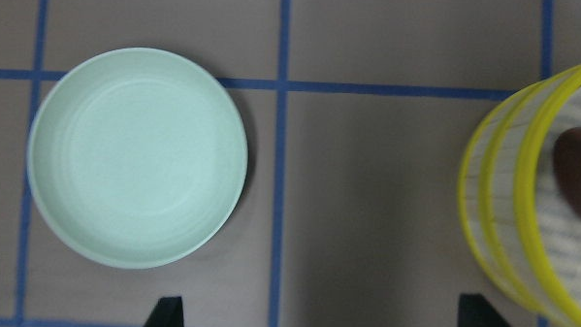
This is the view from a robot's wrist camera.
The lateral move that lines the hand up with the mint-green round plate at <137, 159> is 15.2 cm left.
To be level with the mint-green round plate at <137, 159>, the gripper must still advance 27.1 cm.
